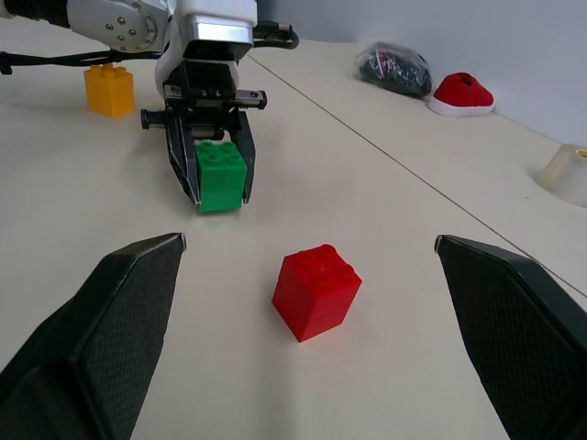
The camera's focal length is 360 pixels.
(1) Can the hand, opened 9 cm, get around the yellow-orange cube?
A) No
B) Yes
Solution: B)
